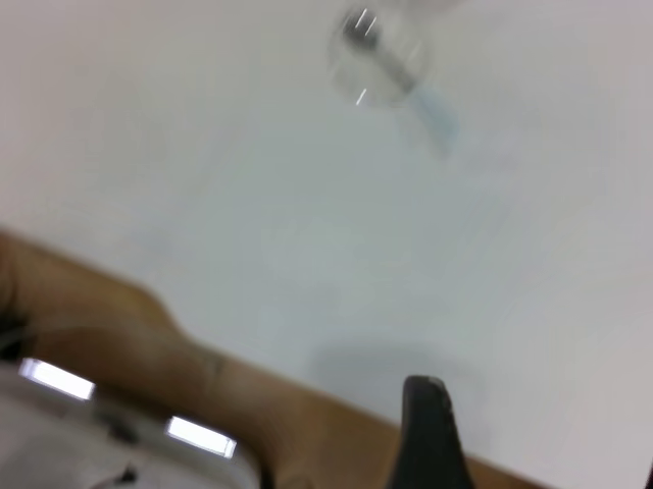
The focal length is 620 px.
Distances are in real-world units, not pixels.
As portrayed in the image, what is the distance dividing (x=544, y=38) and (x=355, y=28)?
0.159 metres

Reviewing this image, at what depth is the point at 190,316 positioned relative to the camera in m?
0.502

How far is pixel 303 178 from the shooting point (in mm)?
514

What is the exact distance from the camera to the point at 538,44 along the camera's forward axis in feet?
1.726

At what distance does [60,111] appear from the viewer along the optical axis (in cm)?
51.0

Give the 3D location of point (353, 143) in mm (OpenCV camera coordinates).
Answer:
(27, -90, 517)

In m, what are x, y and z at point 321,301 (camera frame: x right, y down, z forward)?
(0.000, 0.042, 0.507)

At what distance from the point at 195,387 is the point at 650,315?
37.7 cm

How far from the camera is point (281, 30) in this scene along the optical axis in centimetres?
51.9

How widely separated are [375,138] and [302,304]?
0.497ft

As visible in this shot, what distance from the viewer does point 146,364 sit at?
0.497 metres

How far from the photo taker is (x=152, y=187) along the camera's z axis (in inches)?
20.04

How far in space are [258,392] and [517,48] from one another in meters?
0.358

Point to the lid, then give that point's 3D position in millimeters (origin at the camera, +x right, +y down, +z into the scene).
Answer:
(374, 52), at (45, -166, 521)

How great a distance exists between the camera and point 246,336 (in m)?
0.502
